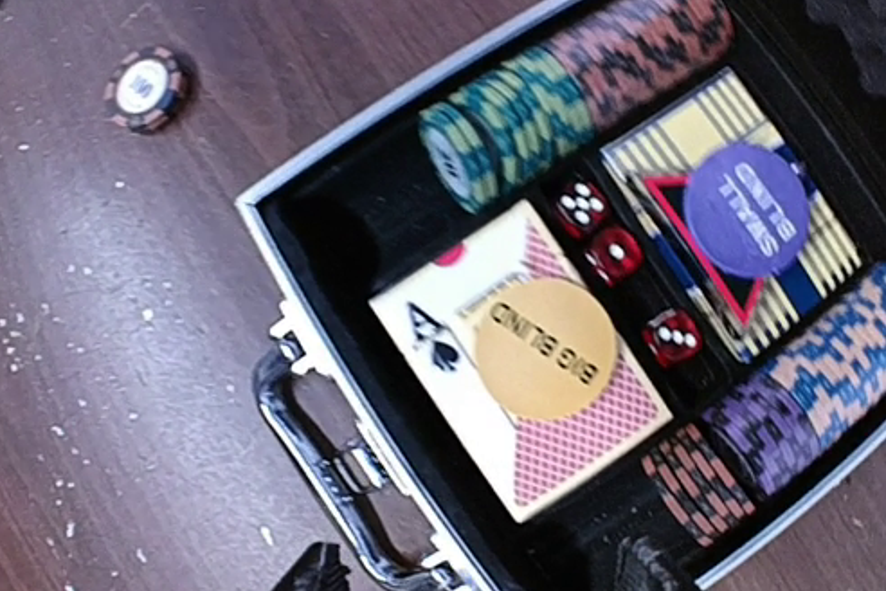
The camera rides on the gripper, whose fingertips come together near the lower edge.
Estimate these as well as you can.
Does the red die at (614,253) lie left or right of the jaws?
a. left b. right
b
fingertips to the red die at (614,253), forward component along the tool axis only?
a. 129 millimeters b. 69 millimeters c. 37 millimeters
a
